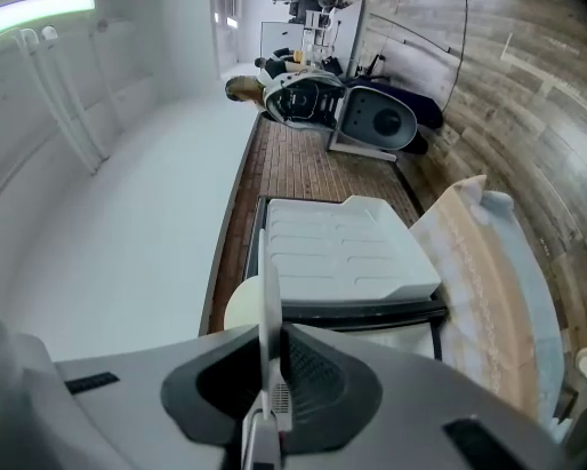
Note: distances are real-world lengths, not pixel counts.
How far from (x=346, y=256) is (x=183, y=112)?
91.53 inches

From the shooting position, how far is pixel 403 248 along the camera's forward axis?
0.430m

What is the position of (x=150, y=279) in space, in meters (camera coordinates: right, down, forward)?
(-0.577, 0.180, 0.545)

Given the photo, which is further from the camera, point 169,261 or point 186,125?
point 186,125

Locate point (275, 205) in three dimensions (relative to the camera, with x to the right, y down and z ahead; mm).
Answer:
(-50, -86, 492)

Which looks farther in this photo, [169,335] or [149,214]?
[149,214]

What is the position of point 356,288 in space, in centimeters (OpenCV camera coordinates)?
(12.9, 10.7, 33.2)

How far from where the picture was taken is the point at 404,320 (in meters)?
0.302

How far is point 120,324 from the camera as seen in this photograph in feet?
1.363

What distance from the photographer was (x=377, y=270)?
381mm

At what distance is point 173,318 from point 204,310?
0.401 feet

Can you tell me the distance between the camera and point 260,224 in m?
0.432

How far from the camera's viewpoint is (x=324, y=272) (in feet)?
1.159

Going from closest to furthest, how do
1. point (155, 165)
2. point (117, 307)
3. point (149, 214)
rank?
point (117, 307), point (149, 214), point (155, 165)

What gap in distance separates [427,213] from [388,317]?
1.147 feet

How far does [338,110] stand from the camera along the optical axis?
2.980 ft

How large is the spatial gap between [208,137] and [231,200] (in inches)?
29.83

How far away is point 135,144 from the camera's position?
1.090m

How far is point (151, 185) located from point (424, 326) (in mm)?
1380

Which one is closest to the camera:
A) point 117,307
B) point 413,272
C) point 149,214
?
point 413,272

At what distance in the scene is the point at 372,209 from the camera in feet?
1.748

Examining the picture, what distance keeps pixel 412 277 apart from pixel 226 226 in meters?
0.805

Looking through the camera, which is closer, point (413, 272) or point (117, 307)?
point (413, 272)
